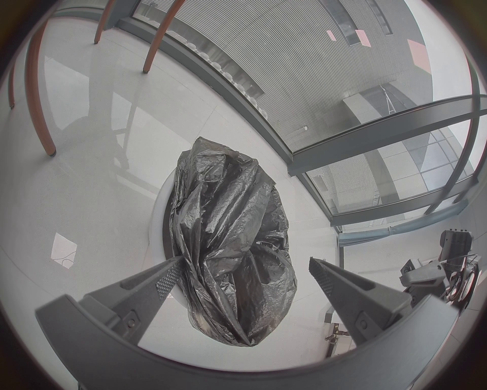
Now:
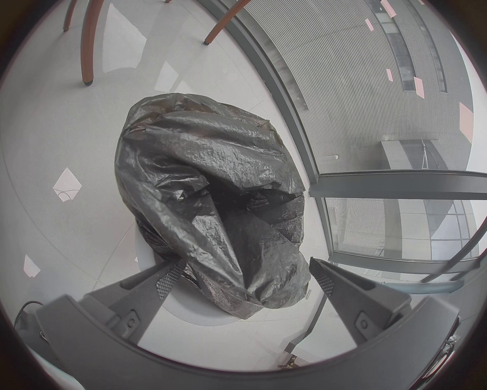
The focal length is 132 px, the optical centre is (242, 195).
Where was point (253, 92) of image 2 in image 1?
[204, 101]
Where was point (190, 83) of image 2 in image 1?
[143, 118]
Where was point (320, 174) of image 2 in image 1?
[294, 152]
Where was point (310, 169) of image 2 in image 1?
[281, 151]
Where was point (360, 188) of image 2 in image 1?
[335, 152]
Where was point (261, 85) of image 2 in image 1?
[209, 92]
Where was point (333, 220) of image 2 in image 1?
[322, 188]
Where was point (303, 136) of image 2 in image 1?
[266, 124]
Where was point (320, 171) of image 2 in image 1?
[293, 150]
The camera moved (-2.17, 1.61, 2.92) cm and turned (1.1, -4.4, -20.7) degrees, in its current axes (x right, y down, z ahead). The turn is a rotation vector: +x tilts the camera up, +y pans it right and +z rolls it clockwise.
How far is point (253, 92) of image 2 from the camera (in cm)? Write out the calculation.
Match in image 1: (204, 101)
Lens distortion: too large to triangulate
Depth by eye ~ 47.5 cm
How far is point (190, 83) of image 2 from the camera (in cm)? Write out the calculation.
Match in image 1: (143, 118)
Lens distortion: too large to triangulate
Depth by eye ~ 29.1 cm
